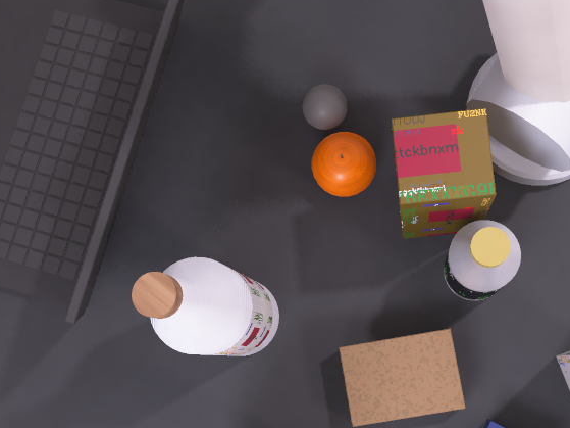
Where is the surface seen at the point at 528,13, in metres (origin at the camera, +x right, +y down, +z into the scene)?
(0.160, -0.131, 0.581)

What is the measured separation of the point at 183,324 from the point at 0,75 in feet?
1.427

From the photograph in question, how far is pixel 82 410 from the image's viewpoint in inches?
34.83

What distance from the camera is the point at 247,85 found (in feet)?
3.004

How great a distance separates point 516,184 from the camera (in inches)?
33.87

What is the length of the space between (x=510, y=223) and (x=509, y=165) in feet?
0.197

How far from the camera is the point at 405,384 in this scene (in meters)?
0.802

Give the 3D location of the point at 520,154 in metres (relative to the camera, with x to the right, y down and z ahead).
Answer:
(0.213, -0.054, 0.801)

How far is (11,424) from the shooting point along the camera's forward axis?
89.2cm

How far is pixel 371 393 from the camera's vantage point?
31.68 inches

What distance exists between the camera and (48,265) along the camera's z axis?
2.955ft

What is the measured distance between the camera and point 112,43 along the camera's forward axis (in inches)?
36.61

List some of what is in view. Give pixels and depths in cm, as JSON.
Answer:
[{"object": "box", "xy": [402, 377], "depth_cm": 80.3}, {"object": "bottle", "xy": [207, 308], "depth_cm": 65.1}]
